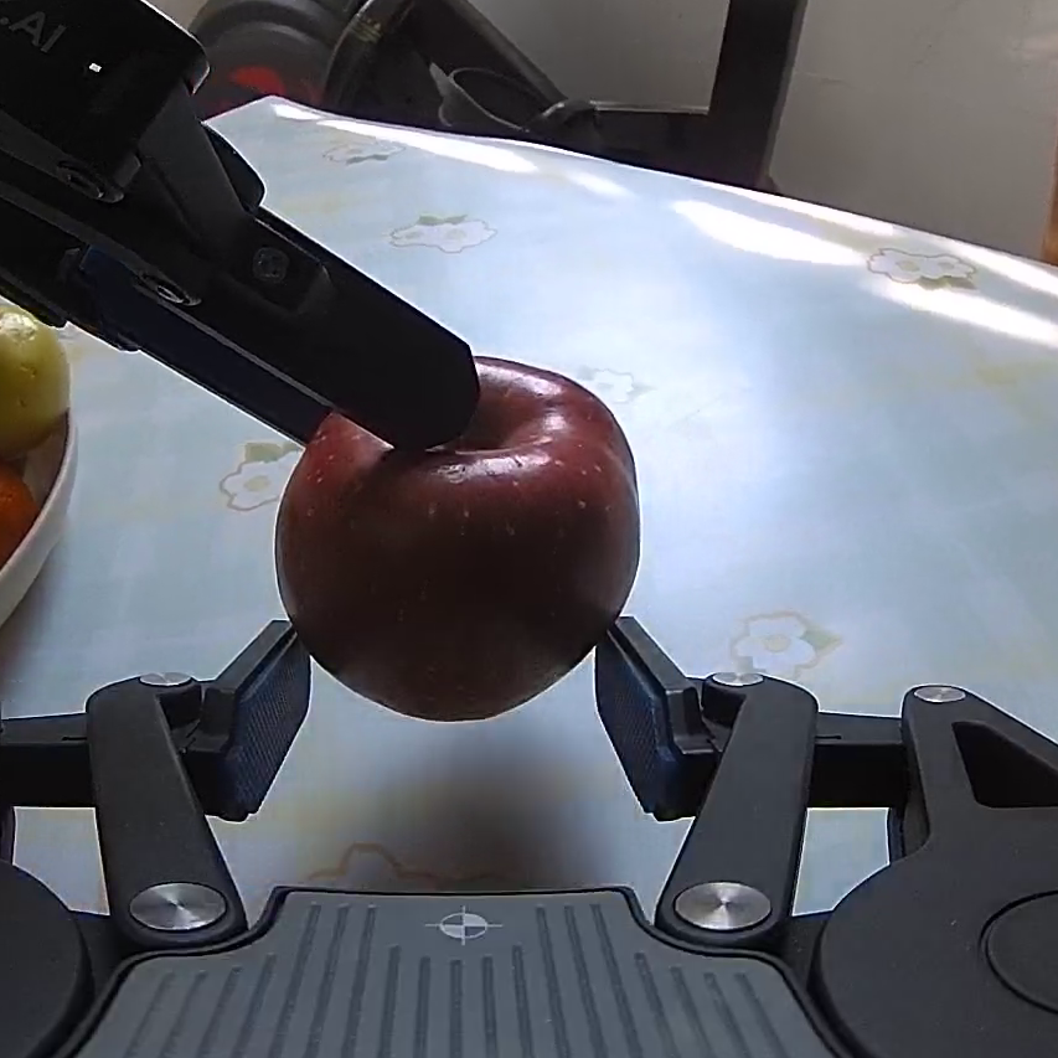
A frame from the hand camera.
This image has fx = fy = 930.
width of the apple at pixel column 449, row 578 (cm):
5.2
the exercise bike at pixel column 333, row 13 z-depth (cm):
93.5
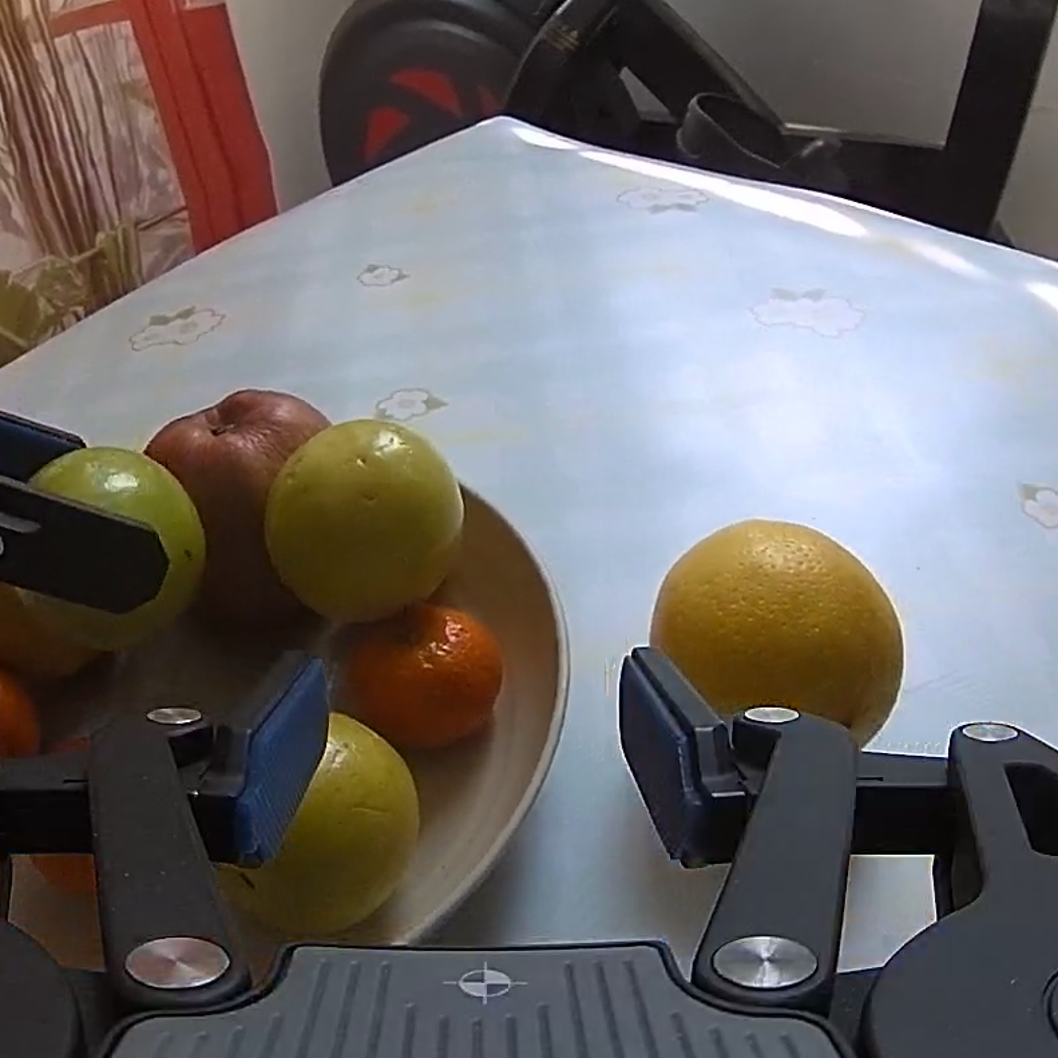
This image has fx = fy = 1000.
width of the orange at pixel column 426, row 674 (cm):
3.6
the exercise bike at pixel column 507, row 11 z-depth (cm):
93.6
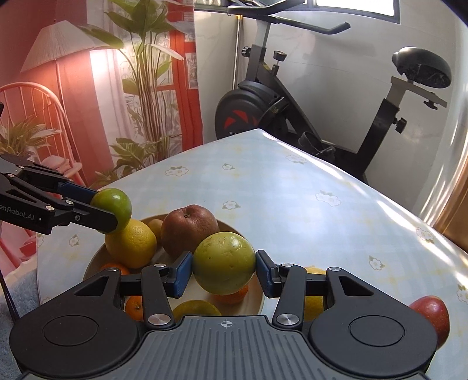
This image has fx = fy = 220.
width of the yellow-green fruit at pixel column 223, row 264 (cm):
4.1
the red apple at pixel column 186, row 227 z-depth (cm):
21.6
